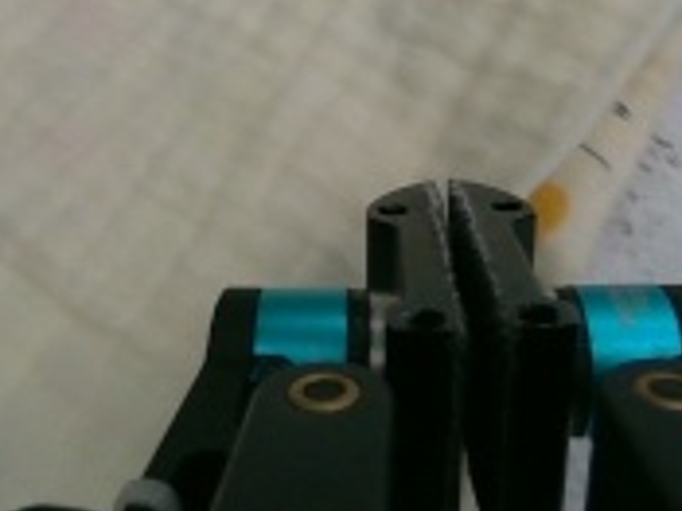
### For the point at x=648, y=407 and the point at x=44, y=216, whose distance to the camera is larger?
It's the point at x=44, y=216.

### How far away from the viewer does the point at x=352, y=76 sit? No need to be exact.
The depth is 13 cm.

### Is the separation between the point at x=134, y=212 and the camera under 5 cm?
No

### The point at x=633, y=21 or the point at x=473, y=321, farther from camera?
That would be the point at x=633, y=21.

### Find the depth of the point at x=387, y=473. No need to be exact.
6 cm from the camera.

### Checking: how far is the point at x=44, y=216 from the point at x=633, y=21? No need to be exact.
Somewhere around 10 cm.

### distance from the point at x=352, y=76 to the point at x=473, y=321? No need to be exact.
Estimated: 6 cm.

